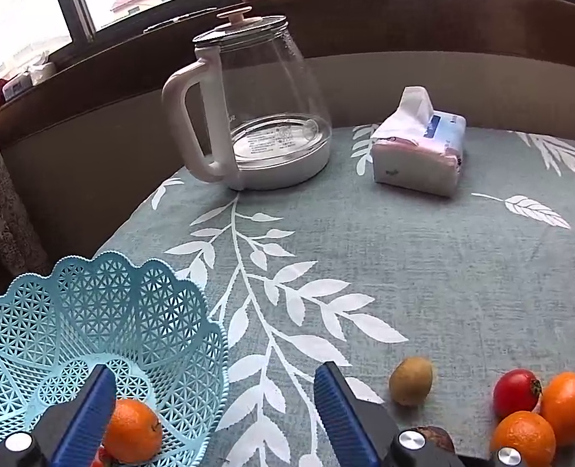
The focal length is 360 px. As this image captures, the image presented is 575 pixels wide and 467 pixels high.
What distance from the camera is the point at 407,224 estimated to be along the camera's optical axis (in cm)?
31.8

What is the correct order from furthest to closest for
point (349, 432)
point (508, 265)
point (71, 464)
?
1. point (508, 265)
2. point (349, 432)
3. point (71, 464)

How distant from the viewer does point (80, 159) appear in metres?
0.73

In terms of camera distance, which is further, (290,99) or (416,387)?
(290,99)

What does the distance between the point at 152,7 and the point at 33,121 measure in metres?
0.39

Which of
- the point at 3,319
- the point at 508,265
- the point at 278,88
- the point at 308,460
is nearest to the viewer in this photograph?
the point at 308,460

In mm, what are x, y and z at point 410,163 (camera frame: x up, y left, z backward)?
(73, -128, -354)

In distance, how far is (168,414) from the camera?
0.650 ft

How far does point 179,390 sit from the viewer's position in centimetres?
20.7

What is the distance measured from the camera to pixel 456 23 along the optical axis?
46.0 centimetres

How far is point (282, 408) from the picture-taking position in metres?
0.20

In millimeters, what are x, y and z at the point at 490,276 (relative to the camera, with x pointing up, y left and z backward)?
(-28, -163, -253)

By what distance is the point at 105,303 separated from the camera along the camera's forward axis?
25.0 centimetres

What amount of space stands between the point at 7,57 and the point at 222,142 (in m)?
0.96

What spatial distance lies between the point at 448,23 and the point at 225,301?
1.757ft

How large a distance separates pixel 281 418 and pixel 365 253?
15.2cm

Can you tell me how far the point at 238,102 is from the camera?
1.236 ft

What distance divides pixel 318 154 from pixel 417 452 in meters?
0.38

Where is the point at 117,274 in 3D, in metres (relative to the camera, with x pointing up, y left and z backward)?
(-0.030, 0.128, -0.250)

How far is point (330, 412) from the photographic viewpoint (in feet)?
0.33

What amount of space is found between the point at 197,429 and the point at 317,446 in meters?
0.07

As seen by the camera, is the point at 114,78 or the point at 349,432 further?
the point at 114,78

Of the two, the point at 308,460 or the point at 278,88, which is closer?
the point at 308,460
